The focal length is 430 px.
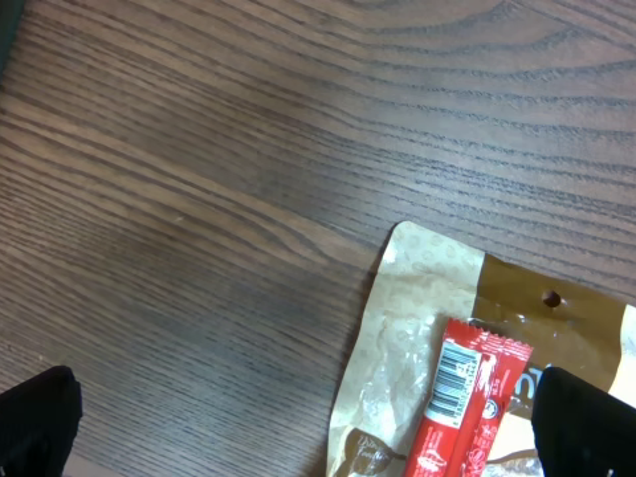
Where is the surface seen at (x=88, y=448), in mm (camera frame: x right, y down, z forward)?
(-119, 109, 216)

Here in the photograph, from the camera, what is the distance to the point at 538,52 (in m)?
0.191

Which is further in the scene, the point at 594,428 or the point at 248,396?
the point at 248,396

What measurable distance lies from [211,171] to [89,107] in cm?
6.5

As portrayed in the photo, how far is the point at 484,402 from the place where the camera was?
174mm

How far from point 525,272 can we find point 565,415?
0.133 meters

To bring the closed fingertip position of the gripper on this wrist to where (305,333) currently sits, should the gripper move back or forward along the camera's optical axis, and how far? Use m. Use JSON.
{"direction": "forward", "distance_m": 0.112}

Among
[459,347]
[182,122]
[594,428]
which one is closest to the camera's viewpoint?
[594,428]

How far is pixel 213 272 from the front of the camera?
0.671 ft

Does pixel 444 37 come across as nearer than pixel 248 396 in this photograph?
Yes

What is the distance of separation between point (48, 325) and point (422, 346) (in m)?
0.181

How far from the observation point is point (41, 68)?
0.195m

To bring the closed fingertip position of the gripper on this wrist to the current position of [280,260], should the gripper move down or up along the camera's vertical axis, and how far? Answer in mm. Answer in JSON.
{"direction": "up", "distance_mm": 24}

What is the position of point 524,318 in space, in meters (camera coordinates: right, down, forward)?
(0.090, 0.035, 0.191)

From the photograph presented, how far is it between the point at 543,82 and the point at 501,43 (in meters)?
0.026

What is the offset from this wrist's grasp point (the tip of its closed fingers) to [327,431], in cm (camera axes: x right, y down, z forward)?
(0.9, 6.1, 11.7)

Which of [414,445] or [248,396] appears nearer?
[414,445]

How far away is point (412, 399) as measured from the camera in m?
0.187

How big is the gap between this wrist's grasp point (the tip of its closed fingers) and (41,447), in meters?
0.051

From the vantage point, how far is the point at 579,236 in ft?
0.656

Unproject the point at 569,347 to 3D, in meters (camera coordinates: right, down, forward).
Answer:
(0.110, 0.048, 0.191)

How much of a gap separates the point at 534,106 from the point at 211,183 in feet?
0.492

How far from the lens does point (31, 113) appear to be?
0.197 meters

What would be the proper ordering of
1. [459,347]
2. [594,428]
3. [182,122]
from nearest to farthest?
[594,428], [459,347], [182,122]

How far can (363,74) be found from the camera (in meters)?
0.193

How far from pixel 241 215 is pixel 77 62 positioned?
0.341 feet

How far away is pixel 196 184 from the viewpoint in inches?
7.87
